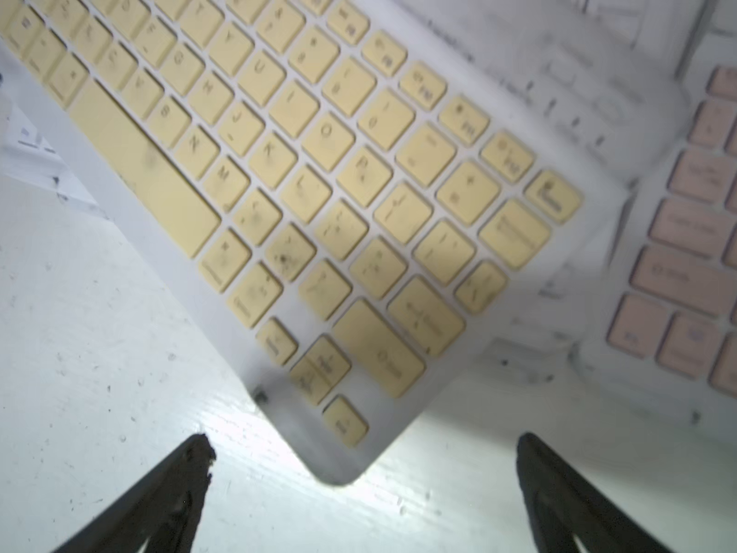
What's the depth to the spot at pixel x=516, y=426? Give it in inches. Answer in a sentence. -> Seen from the camera, the spot at pixel x=516, y=426 lies at a depth of 5.0 in.
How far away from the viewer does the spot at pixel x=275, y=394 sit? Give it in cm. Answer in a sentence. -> From the viewpoint of this photo, the spot at pixel x=275, y=394 is 10.9 cm away.
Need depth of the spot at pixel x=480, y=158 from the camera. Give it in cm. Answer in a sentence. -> The distance from the camera to the spot at pixel x=480, y=158 is 10.1 cm.
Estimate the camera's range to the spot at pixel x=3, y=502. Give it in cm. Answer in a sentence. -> Seen from the camera, the spot at pixel x=3, y=502 lies at a depth of 17.1 cm.
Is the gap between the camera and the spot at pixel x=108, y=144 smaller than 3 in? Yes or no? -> No
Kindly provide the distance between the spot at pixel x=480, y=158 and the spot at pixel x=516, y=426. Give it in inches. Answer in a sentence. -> The vector from the spot at pixel x=480, y=158 to the spot at pixel x=516, y=426 has a length of 3.9 in.
